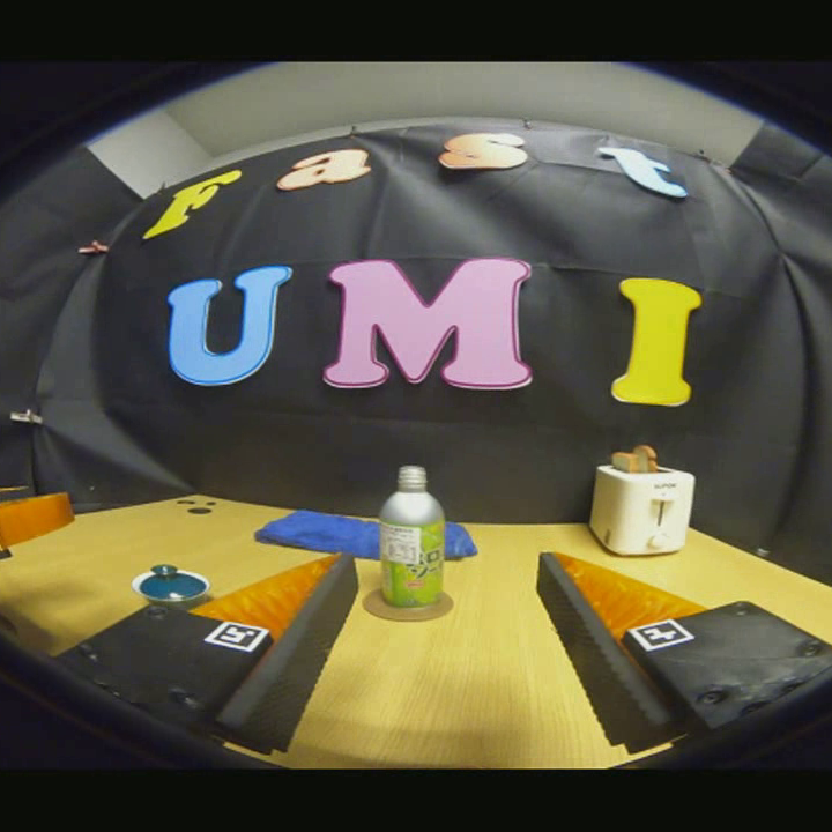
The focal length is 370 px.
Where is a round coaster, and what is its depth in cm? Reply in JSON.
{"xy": [407, 615], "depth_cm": 33.8}
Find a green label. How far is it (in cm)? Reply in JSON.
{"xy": [411, 552], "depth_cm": 35.1}
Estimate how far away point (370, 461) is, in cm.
68.3
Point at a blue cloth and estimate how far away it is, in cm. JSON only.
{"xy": [329, 534], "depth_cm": 55.7}
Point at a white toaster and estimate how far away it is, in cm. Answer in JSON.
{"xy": [641, 509], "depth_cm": 46.7}
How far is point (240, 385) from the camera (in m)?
0.659
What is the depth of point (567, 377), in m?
0.631
